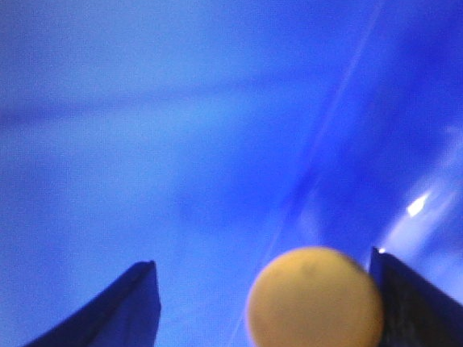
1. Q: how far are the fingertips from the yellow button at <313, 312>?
1.9cm
